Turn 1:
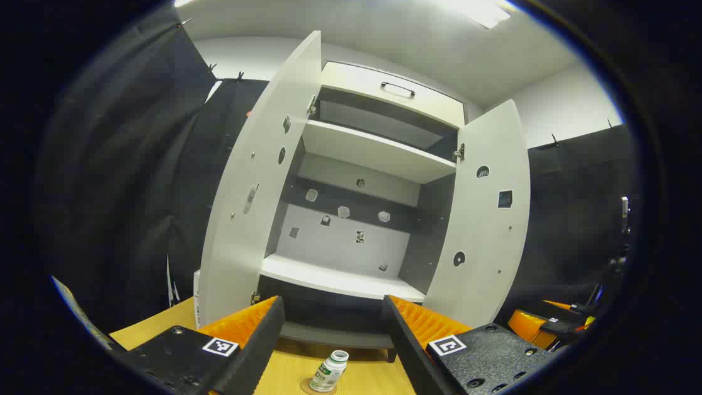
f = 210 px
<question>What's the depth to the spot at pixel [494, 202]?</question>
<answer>Roughly 0.371 meters from the viewpoint.</answer>
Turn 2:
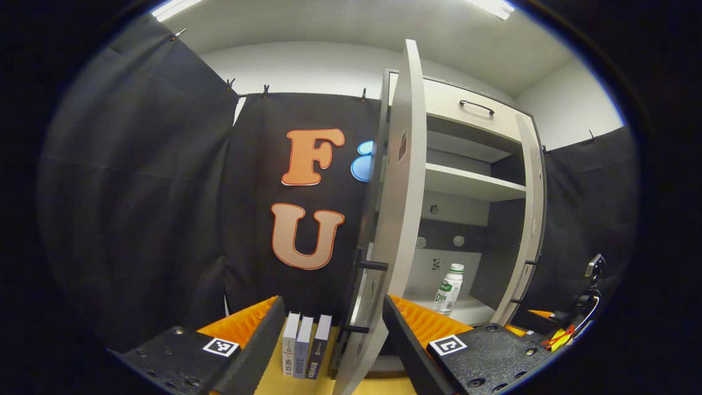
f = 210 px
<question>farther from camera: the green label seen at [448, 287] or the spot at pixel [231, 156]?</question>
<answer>That would be the spot at pixel [231, 156].</answer>
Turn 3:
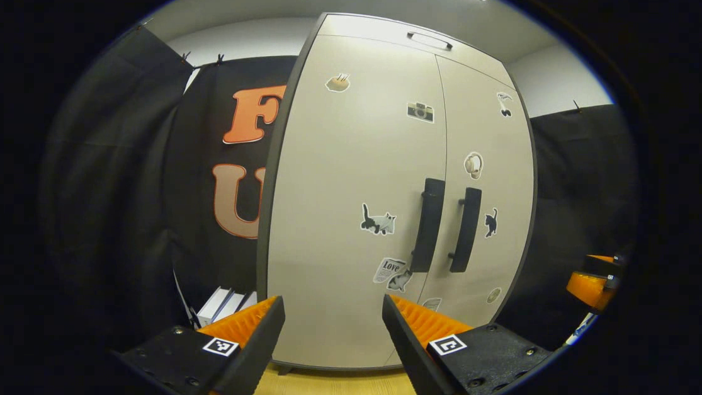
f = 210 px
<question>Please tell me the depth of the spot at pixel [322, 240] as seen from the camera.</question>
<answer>0.309 meters from the camera.</answer>
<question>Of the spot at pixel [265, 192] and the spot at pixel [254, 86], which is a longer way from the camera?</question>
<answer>The farther one is the spot at pixel [254, 86].</answer>
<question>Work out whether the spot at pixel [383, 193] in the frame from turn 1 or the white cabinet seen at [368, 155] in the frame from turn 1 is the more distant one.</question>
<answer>The spot at pixel [383, 193] in the frame from turn 1 is the farther one.</answer>
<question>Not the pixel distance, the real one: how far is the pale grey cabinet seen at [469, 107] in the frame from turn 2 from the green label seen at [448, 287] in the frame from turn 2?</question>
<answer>About 0.549 meters, straight-line.</answer>
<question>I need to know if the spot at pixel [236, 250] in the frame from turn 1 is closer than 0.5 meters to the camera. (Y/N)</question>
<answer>Y</answer>
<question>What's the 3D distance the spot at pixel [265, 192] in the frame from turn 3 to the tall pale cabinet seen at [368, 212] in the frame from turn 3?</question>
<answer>About 0.167 meters.</answer>
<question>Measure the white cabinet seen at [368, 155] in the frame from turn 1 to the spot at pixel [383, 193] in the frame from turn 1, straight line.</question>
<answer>The distance is about 0.208 meters.</answer>
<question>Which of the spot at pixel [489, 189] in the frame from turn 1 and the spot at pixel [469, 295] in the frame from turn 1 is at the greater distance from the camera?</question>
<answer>The spot at pixel [489, 189] in the frame from turn 1 is further.</answer>
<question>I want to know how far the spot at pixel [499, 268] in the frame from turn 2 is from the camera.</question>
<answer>Estimated at 0.509 meters.</answer>
